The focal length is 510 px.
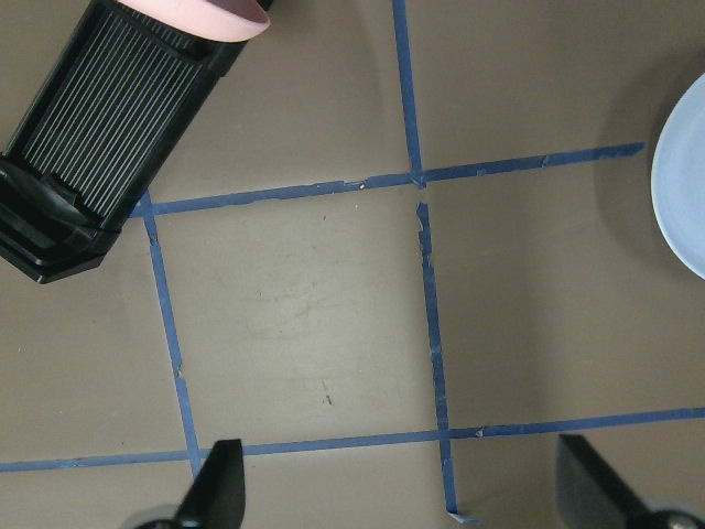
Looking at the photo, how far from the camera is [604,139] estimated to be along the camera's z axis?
0.418 m

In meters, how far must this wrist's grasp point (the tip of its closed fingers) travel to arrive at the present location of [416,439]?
0.338

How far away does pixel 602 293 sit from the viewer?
0.442 m

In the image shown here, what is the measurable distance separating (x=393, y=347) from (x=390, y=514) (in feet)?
0.557

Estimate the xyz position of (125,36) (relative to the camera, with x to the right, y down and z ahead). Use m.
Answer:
(-0.187, -0.186, 0.414)

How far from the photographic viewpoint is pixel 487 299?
45.0 centimetres

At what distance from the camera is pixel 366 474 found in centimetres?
49.0

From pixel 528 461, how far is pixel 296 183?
33.2 cm

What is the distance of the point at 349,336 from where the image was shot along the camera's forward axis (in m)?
0.465

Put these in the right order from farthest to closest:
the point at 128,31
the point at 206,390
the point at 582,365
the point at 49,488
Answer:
1. the point at 49,488
2. the point at 206,390
3. the point at 582,365
4. the point at 128,31

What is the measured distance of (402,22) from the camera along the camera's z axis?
411mm

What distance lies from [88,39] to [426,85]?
0.918 ft

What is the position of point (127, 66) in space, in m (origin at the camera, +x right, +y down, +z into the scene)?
(-0.188, -0.164, 0.419)

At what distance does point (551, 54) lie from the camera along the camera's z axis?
40.8 centimetres

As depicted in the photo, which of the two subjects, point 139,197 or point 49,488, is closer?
point 139,197

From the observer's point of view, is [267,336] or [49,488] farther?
[49,488]

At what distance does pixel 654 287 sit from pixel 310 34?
360 millimetres

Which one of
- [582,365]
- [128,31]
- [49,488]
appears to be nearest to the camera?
[128,31]

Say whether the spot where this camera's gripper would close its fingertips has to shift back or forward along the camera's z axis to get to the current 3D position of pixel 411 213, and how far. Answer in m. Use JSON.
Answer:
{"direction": "forward", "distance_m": 0.280}

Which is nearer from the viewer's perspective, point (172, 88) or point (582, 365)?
point (172, 88)

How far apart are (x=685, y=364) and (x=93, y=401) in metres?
0.549

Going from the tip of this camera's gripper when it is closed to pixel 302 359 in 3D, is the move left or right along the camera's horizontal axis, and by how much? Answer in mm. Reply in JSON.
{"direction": "left", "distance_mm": 61}

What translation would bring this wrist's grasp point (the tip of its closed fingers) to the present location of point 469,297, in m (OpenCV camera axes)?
(0.088, -0.031, 0.290)

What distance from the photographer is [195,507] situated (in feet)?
0.368

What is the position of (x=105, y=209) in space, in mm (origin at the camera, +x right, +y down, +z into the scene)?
(-219, -50, 447)

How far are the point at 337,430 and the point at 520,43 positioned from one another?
372 millimetres

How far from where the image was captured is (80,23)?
1.348ft
